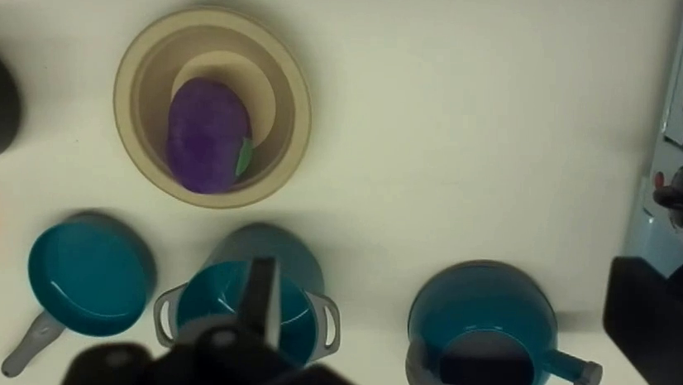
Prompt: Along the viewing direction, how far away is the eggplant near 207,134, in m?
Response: about 0.443 meters

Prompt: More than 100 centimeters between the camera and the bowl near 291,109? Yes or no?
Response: no

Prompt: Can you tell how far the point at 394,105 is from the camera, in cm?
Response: about 48.9 centimeters

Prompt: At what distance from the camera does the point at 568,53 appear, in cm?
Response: about 46.6 centimeters

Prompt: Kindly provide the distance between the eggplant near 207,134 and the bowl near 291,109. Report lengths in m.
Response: about 0.069 meters

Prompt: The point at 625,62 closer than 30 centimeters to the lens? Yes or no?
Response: no

